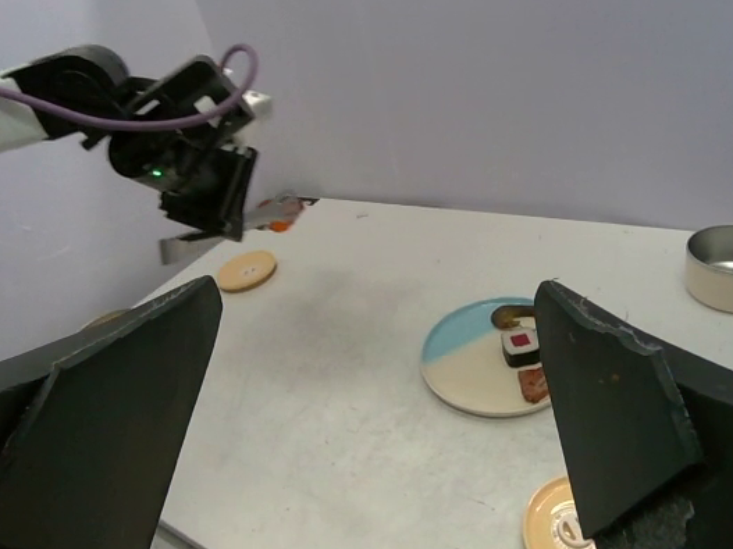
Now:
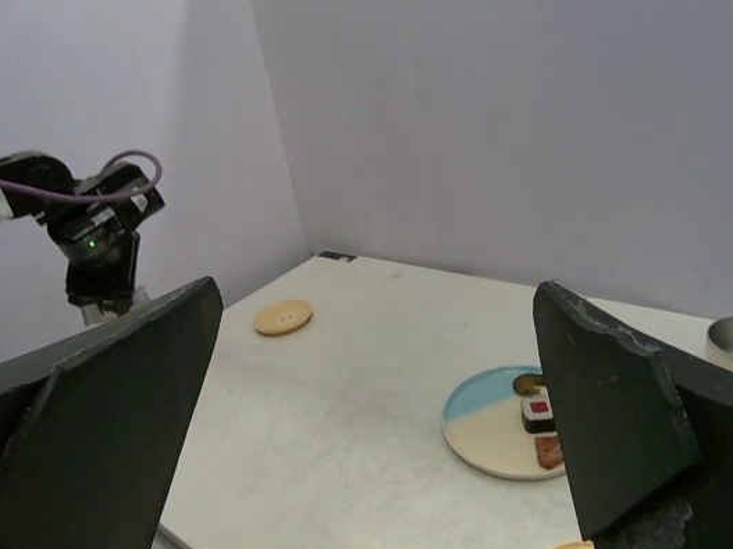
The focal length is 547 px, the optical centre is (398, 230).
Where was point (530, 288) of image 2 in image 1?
[502, 215]
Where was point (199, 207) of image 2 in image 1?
hidden
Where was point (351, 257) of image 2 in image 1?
[313, 200]
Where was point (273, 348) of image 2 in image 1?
[238, 304]
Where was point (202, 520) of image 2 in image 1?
[178, 494]
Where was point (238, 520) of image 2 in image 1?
[216, 490]
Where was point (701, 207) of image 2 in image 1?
[675, 115]
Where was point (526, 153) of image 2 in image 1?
[487, 72]
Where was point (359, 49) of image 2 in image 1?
out of view
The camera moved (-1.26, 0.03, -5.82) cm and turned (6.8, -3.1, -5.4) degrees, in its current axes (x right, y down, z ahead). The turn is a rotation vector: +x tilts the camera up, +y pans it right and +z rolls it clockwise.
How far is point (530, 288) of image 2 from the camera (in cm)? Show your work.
In image 1: (502, 215)
Lens distortion: small
Corrected for the turn = (502, 215) rotated by (-6.8, 3.1, 5.4) degrees = (531, 292)
Disparity in y = 292 − 288 = 4 px, too small to triangulate
Estimated depth ≈ 104.9 cm
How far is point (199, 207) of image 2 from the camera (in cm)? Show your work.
In image 1: hidden, so can't triangulate
Estimated depth ≈ 114.5 cm
